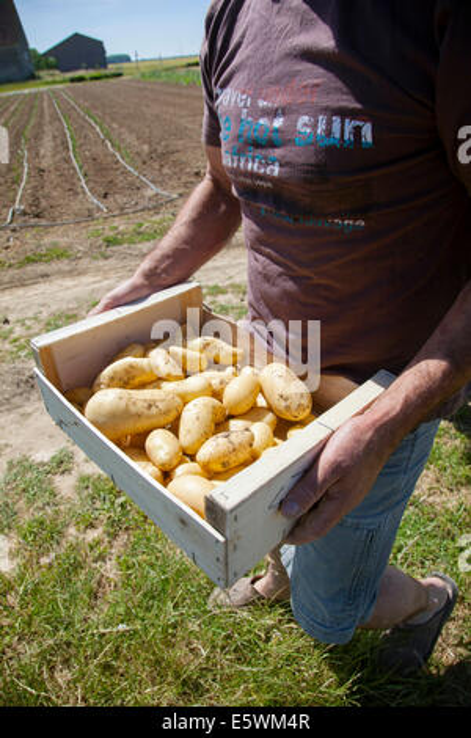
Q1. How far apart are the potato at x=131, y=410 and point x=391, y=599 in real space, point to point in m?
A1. 0.583

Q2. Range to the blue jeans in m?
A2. 0.954

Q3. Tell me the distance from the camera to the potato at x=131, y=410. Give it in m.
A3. 0.896

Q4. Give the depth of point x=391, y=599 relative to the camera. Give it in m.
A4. 1.101

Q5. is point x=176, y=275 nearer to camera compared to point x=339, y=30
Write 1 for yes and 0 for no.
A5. 0

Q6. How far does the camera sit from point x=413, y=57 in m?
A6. 0.714

